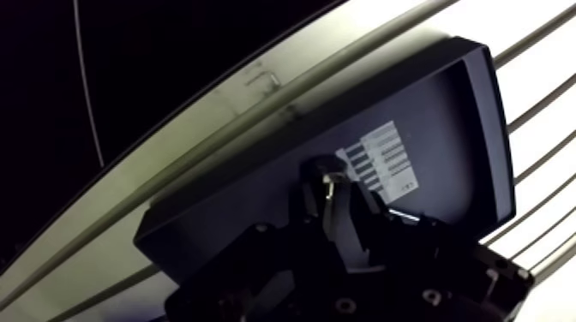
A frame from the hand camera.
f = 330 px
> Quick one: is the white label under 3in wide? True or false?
True.
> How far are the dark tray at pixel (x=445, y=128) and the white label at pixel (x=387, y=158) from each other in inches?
Approximately 1.6in.
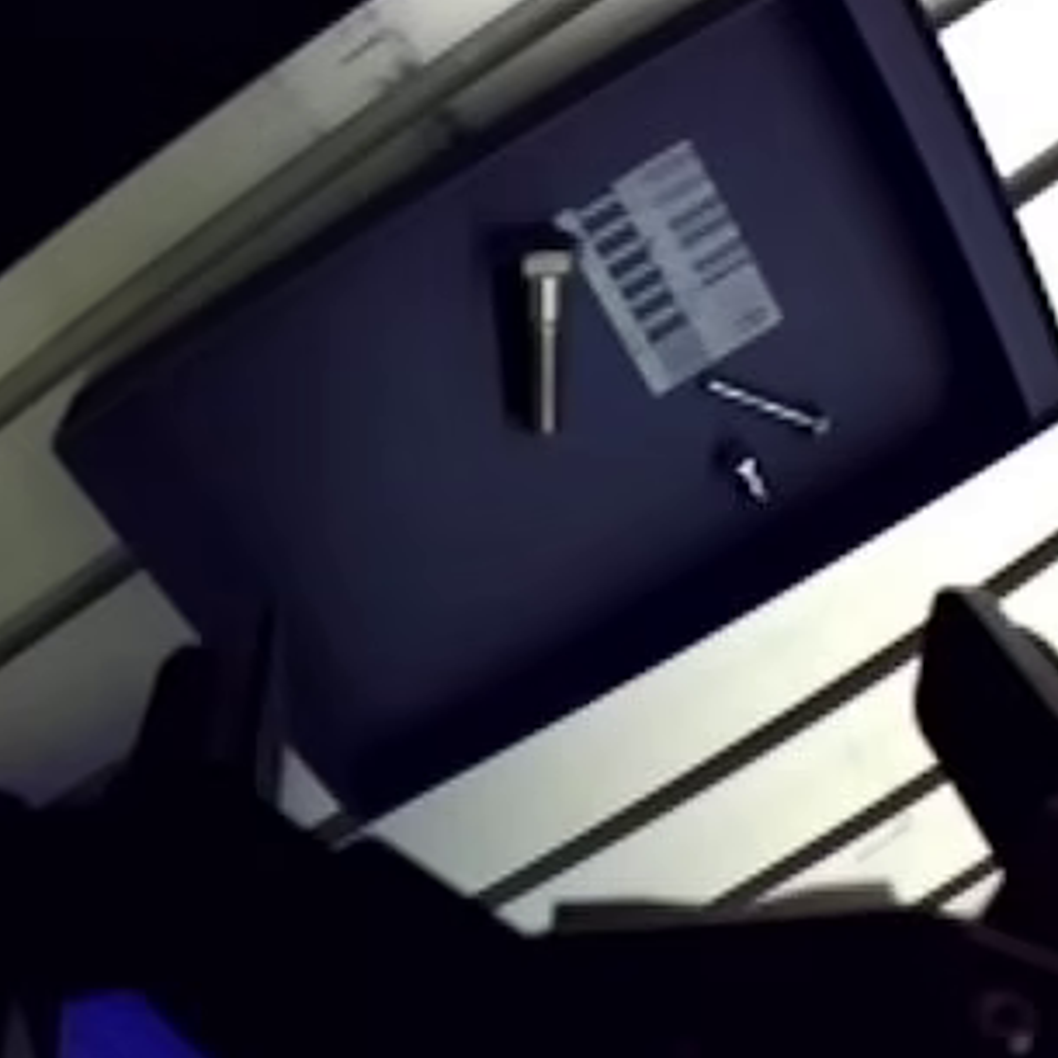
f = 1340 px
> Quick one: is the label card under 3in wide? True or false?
True.
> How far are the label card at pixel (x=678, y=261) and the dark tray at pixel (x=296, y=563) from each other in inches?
Approximately 4.6in.
